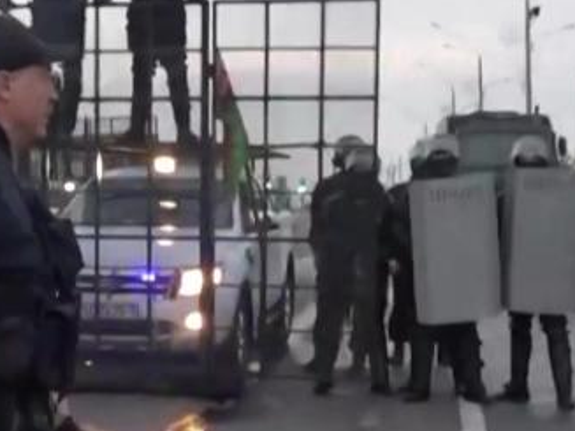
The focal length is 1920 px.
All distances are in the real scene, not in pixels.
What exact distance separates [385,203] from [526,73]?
150 ft

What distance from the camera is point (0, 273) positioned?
13.3ft

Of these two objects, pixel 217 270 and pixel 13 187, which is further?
pixel 217 270

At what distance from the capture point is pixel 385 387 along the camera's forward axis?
587 inches

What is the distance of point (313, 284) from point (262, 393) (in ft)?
3.35

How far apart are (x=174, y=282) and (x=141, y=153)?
1.19 m

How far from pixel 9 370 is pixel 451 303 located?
33.0 ft

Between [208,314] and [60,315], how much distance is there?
32.7ft

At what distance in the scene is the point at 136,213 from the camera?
14.8 metres

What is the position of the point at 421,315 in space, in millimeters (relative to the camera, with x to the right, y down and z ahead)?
(972, 734, 14126)

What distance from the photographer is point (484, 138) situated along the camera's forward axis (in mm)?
36873

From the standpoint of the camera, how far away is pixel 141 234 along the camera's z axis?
1463 centimetres

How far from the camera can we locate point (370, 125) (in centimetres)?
1502

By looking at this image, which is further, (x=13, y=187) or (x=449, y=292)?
(x=449, y=292)

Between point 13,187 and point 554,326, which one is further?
point 554,326

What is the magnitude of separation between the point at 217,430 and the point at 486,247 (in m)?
2.66

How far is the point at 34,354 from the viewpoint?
161 inches

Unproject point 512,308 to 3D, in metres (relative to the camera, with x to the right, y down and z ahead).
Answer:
(1.63, 0.68, 14.11)

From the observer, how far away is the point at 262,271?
15.5 m

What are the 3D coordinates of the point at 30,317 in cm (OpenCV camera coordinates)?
(-55, 22, 408)

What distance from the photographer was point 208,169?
14.1 metres
